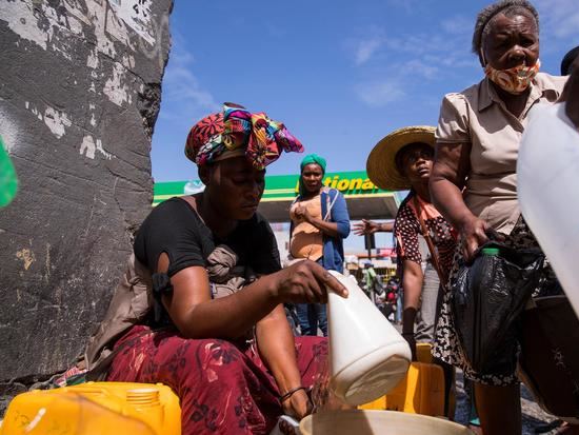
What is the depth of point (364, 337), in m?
1.26
